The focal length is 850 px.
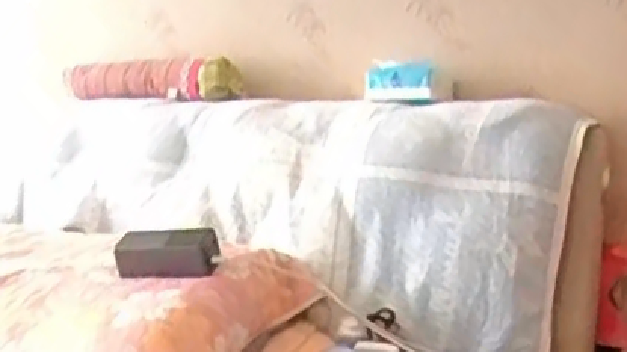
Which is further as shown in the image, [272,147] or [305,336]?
[272,147]

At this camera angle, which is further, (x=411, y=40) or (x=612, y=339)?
(x=411, y=40)

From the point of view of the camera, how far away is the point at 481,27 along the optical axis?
1.367 metres

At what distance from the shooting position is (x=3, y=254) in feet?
4.012

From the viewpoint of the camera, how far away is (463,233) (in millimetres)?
1148

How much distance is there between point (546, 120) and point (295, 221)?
1.269 ft

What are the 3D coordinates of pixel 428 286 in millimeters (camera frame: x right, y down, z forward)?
(155, 149, 1151)

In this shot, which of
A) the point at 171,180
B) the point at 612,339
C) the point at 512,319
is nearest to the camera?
the point at 512,319

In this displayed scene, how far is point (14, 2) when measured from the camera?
1.888m

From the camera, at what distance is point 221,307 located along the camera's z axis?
3.534 ft

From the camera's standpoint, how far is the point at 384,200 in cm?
120.0

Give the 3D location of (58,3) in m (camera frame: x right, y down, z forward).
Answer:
(-0.542, -0.366, 1.824)

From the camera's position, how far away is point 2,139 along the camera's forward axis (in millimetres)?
1739

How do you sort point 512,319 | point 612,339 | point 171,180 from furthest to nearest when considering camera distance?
point 171,180 > point 612,339 > point 512,319

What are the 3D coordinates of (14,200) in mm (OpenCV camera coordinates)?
(-518, 41, 1508)

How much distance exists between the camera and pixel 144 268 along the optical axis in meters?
1.130

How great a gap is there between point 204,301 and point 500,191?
419 millimetres

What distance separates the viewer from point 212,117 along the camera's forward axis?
4.724 ft

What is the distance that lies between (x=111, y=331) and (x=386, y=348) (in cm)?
34.9

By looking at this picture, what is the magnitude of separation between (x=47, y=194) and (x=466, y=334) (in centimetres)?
77.8

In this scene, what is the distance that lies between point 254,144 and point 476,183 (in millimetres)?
370

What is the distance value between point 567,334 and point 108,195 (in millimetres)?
761

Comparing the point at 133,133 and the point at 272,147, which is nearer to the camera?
the point at 272,147
